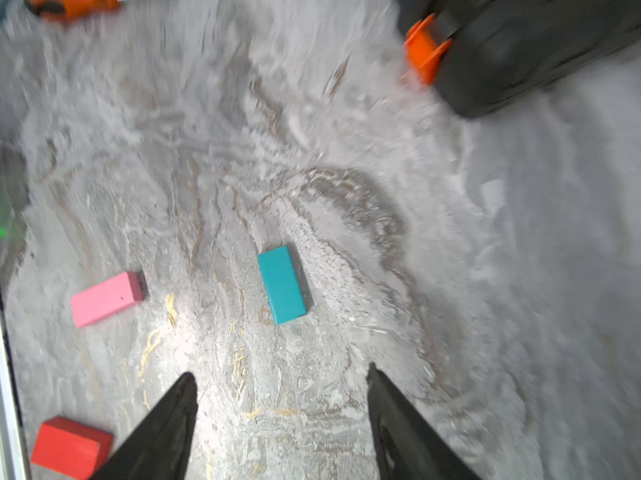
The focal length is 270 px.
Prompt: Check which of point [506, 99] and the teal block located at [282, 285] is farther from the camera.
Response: Point [506, 99]

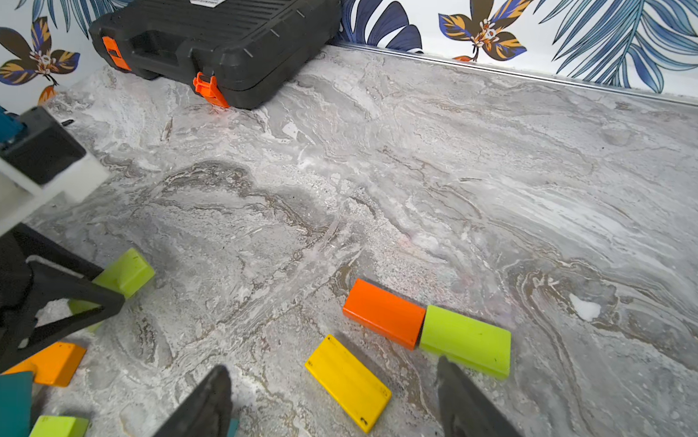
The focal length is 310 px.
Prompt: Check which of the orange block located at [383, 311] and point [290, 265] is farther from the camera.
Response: Point [290, 265]

